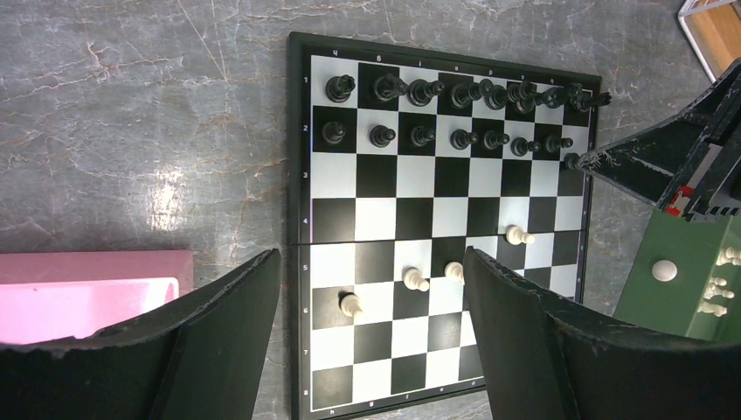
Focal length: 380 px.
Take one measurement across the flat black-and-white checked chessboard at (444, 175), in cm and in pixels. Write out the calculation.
True size ≈ 27.8 cm
Endpoints: (444, 53), (444, 395)
Size in pixels = 395 - 53 = 342 px
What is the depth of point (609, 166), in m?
0.295
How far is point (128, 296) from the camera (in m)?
0.241
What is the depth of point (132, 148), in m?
0.235
